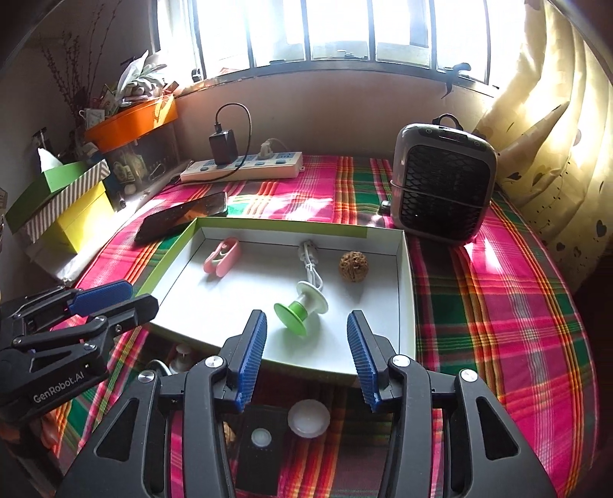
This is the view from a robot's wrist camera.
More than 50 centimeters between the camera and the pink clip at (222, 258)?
nope

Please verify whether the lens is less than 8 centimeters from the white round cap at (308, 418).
nope

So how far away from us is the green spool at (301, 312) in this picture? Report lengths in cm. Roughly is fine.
about 18 centimeters

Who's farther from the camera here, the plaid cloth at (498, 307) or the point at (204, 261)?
the point at (204, 261)

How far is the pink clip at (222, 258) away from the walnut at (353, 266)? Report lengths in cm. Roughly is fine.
about 14 centimeters

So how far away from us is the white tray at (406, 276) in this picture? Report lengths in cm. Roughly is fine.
about 19 centimeters

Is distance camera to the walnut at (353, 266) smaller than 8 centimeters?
nope

